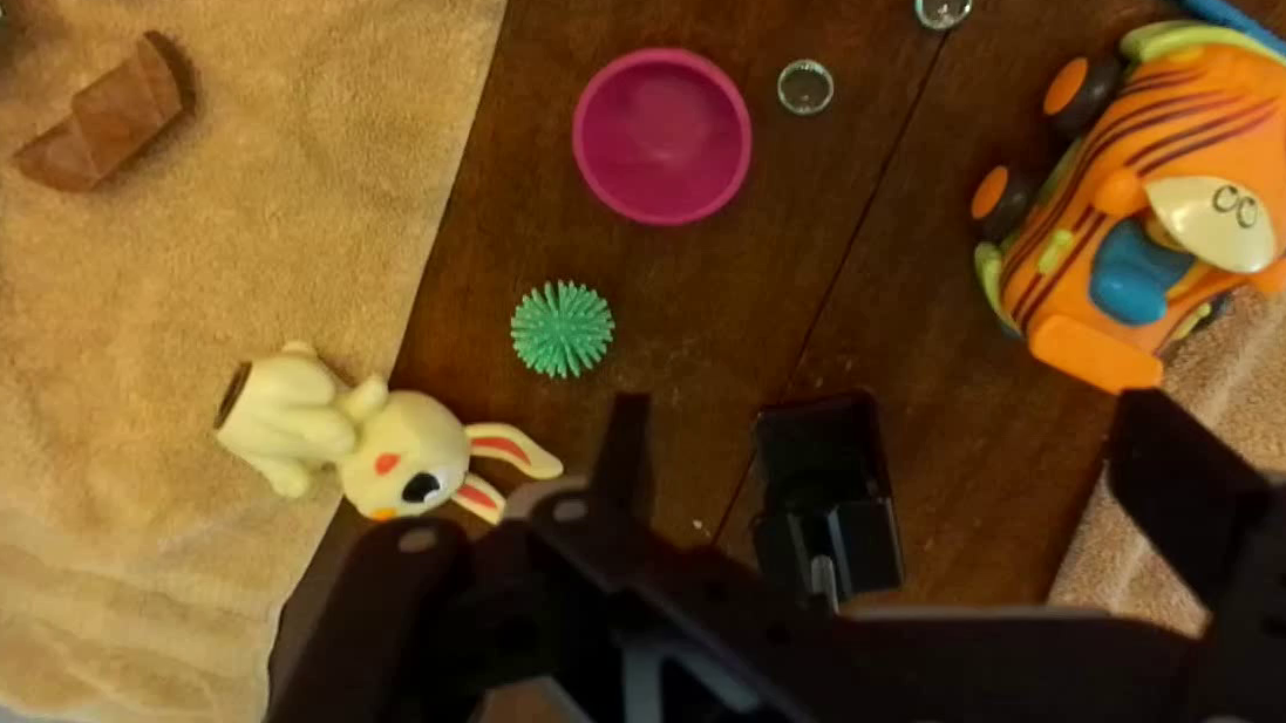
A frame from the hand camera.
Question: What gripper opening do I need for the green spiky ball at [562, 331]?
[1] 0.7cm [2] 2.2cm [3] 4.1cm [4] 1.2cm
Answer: [3] 4.1cm

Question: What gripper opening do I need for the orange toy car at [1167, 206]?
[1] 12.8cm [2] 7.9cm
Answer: [2] 7.9cm

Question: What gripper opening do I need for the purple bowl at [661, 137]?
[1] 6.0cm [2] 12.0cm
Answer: [1] 6.0cm

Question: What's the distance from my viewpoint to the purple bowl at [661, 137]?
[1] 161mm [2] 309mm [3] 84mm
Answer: [2] 309mm

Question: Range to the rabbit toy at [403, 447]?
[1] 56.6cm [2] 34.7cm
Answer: [2] 34.7cm

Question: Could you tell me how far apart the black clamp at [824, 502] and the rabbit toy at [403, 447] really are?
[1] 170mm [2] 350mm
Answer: [1] 170mm

